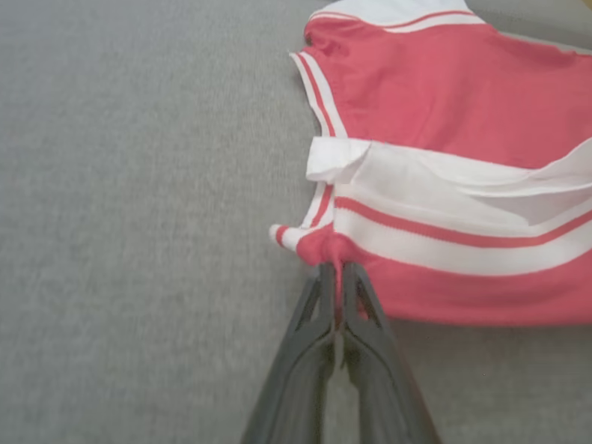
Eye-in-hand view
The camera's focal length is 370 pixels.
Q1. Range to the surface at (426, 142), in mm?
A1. roughly 189 mm

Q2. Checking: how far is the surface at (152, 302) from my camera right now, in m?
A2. roughly 0.130 m

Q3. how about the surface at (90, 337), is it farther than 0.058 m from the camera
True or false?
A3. true

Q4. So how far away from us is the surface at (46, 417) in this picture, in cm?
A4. roughly 10.8 cm

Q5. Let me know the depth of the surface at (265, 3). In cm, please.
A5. roughly 31.1 cm

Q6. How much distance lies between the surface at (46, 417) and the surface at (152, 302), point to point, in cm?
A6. roughly 4.3 cm

